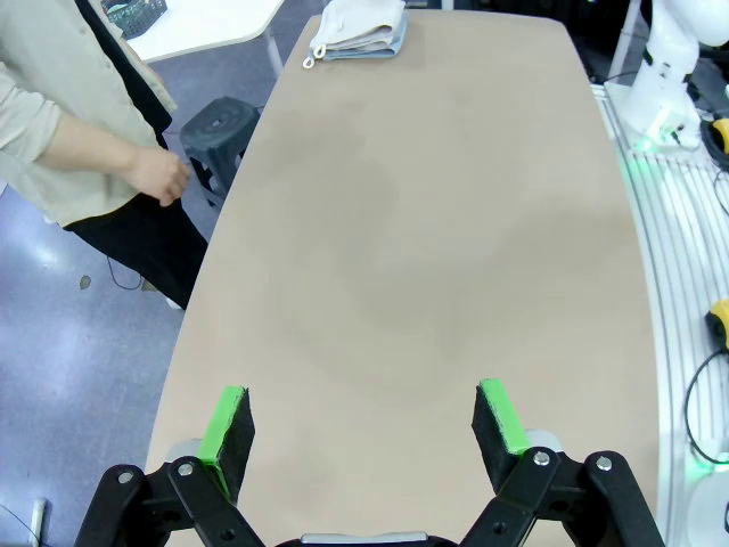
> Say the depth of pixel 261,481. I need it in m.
0.405 m from the camera.
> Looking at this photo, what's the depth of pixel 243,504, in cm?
That's 39.4 cm.
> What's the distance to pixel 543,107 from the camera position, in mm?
Roughly 610 mm.
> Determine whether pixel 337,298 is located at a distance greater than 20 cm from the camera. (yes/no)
Yes.
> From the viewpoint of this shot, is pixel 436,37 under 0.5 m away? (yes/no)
No.
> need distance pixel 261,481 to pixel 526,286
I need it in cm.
Straight line: 37.8 cm.
